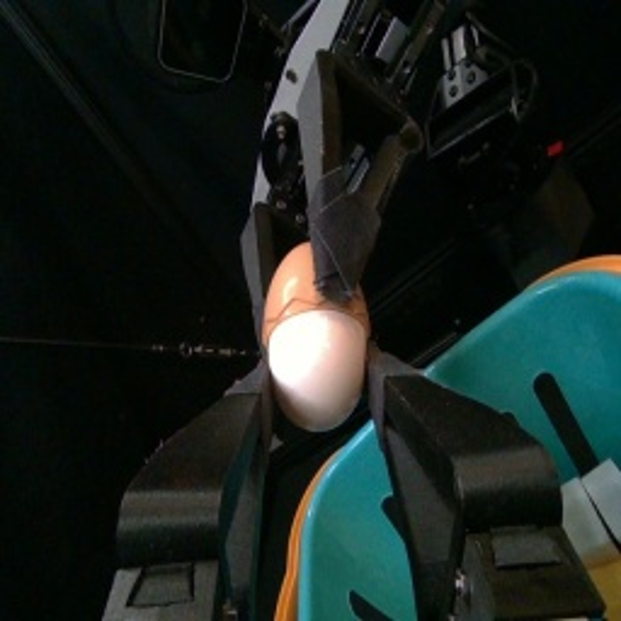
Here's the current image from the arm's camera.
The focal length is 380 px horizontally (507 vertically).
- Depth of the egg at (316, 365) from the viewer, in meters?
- 0.124 meters.
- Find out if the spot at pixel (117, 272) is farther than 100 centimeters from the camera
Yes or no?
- No.
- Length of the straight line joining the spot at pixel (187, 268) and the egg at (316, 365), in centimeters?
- 62.9 centimeters.
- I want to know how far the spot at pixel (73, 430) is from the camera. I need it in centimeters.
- 45.1 centimeters.
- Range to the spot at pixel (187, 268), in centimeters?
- 70.7 centimeters.
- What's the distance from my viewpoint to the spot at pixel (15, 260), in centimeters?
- 47.2 centimeters.
